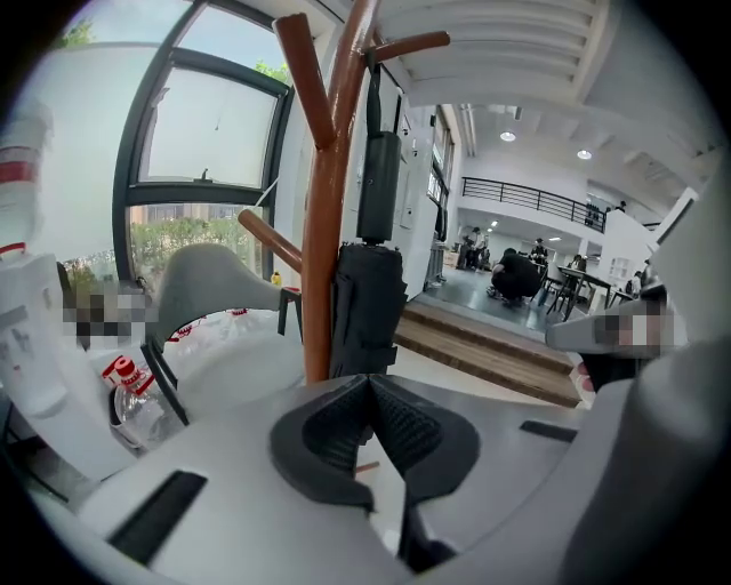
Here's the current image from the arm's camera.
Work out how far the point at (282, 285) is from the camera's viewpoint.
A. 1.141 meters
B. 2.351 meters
A
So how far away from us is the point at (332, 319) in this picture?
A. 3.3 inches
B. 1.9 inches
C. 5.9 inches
C
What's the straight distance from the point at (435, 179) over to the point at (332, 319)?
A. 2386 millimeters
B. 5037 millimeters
B
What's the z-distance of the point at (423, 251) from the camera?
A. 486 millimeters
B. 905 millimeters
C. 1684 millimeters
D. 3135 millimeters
C
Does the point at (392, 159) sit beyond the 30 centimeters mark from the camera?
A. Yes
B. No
B
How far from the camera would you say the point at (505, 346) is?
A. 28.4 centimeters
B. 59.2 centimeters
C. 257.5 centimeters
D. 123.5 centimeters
D
